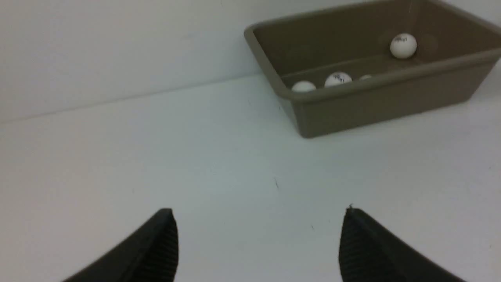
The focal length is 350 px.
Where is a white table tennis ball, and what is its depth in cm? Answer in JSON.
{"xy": [404, 43], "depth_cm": 57.1}
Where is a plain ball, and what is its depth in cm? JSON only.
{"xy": [303, 84], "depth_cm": 50.6}
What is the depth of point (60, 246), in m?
0.374
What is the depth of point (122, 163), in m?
0.471
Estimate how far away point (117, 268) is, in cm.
7.9
